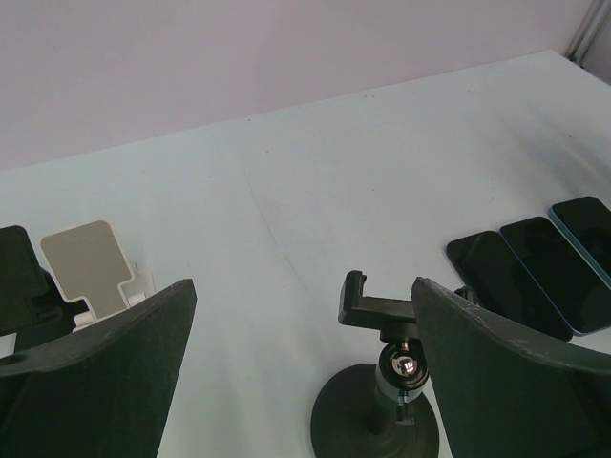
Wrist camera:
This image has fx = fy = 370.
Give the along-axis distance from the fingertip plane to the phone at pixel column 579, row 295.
Approximately 120 millimeters.
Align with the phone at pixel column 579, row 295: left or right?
Right.
